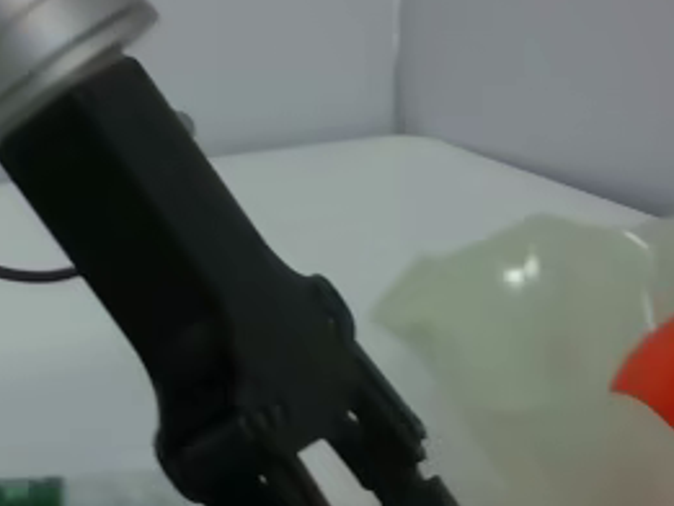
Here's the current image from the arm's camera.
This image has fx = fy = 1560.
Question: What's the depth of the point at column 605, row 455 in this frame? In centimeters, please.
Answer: Depth: 40.9 cm.

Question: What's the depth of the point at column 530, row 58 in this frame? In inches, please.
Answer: It's roughly 34.7 in from the lens.

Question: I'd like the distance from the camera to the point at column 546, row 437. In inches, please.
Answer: It's 16.6 in away.

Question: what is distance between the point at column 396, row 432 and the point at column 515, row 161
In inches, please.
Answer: About 21.9 in.

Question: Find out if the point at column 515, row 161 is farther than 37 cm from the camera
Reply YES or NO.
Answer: YES

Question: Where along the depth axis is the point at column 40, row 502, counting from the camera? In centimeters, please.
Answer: Approximately 33.9 cm.

